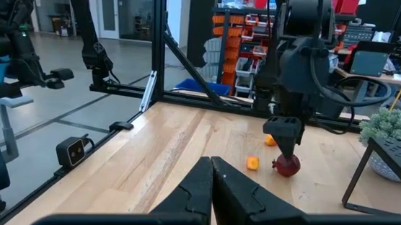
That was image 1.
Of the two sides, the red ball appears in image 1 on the right.
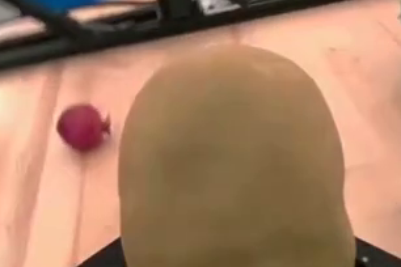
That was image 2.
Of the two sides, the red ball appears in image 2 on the left.
